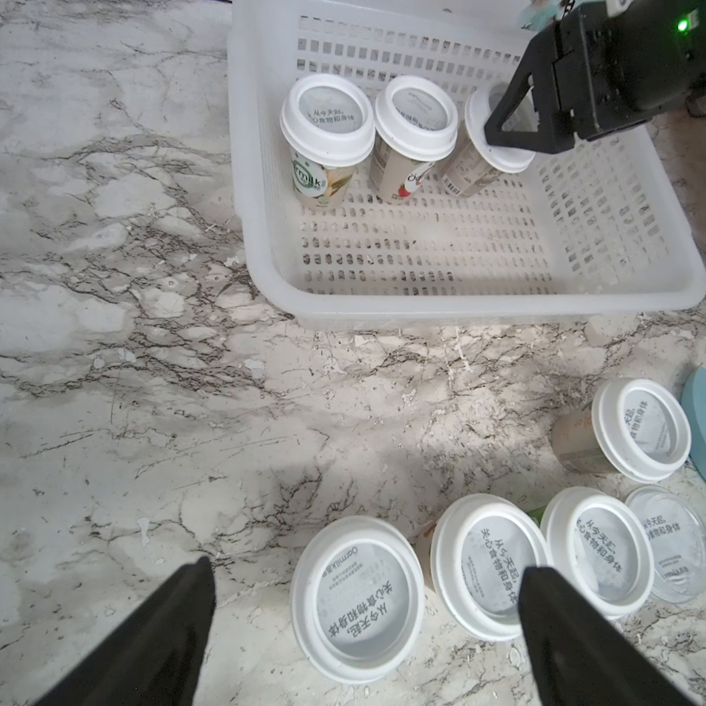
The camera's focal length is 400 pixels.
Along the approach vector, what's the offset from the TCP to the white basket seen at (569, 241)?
32.8 cm

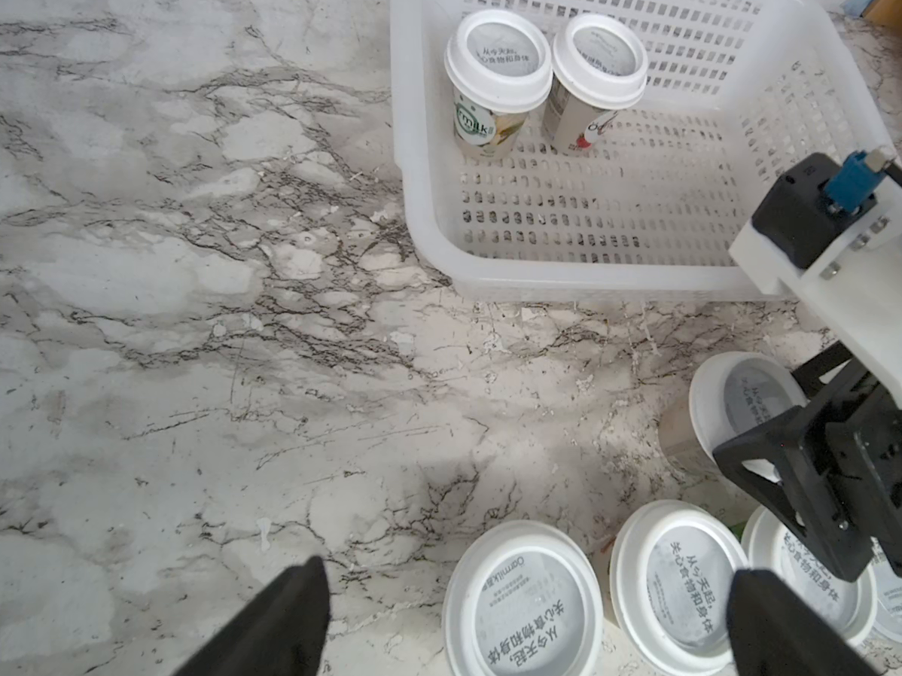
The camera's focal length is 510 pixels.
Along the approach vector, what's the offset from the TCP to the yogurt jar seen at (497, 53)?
31.1 cm

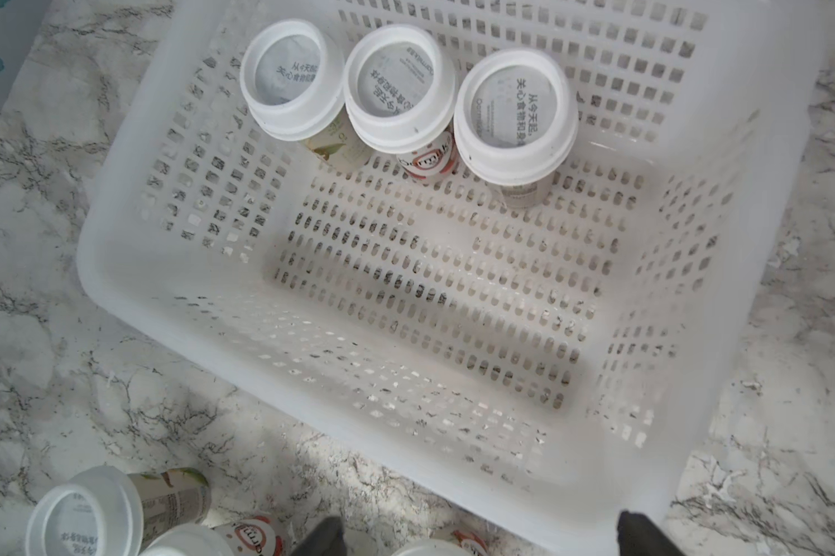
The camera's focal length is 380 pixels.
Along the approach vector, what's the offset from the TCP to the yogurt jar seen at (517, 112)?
17.4 cm

